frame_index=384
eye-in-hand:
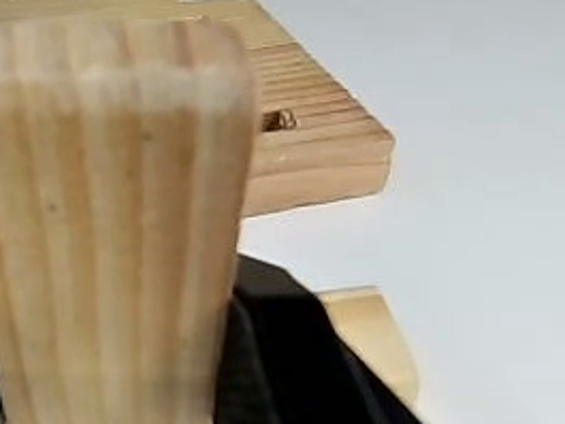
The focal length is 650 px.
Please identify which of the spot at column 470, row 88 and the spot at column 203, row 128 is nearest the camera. The spot at column 203, row 128
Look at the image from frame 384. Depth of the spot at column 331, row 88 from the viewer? 26.8 centimetres
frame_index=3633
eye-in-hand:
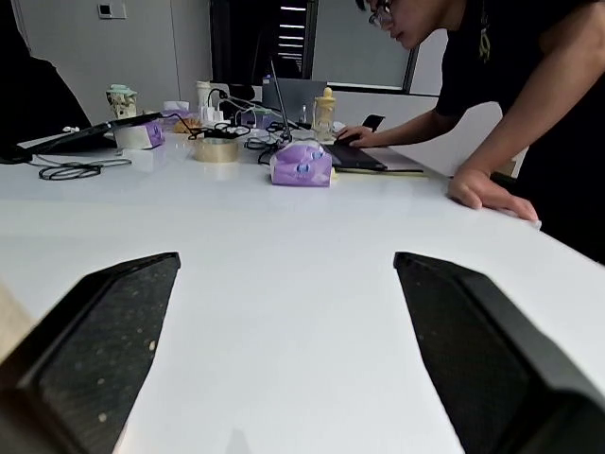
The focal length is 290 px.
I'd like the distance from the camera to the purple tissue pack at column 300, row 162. 54.8 centimetres
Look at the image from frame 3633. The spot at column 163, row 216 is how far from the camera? 40.0 centimetres
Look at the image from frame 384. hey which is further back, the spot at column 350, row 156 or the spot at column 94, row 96 The spot at column 350, row 156
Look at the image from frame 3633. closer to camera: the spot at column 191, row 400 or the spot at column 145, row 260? The spot at column 145, row 260
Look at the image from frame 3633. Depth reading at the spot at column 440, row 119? 84.3 centimetres
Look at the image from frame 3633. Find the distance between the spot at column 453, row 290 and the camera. 6.9 centimetres
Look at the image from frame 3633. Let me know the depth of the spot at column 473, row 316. 6.2 centimetres
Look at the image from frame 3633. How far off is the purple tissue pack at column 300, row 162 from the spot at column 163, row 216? 27.1 centimetres
